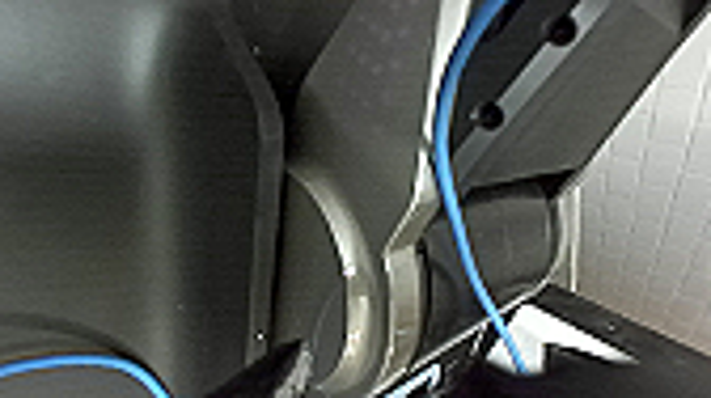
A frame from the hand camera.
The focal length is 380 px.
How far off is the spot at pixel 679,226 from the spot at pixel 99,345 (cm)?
133.5 centimeters.
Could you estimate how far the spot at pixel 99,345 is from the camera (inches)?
6.2 inches.
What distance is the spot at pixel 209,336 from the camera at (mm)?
175 millimeters.
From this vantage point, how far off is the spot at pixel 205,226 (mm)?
161 millimeters.
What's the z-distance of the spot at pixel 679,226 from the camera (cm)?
103.4 centimeters.
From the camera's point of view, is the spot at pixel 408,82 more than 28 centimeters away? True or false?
False.
